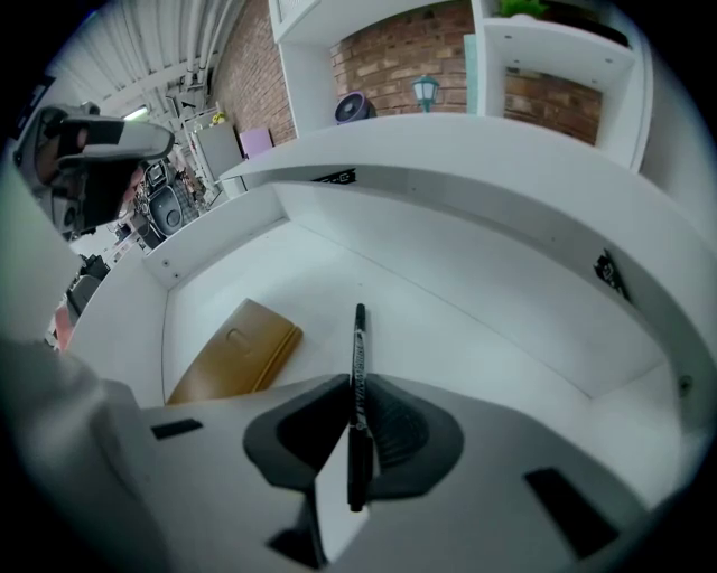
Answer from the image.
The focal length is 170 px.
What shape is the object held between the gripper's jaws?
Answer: Long, thin and straight
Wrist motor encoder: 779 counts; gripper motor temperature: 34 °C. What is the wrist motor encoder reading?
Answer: The wrist motor encoder reads 779 counts.
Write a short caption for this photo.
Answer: Robot gripper at work over an open white drawer
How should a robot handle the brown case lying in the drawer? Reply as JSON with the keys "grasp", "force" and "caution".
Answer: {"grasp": "pinch it across its narrower side", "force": "gentle but firm", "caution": "avoid scratching or squashing its surface"}
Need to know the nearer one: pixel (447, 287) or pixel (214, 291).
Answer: Pixel (447, 287) is closer.
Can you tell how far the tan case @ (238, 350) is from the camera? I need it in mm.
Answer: I'd say 114 mm.
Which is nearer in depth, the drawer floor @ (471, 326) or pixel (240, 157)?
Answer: The drawer floor @ (471, 326) is nearer.
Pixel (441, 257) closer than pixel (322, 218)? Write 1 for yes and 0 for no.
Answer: 1
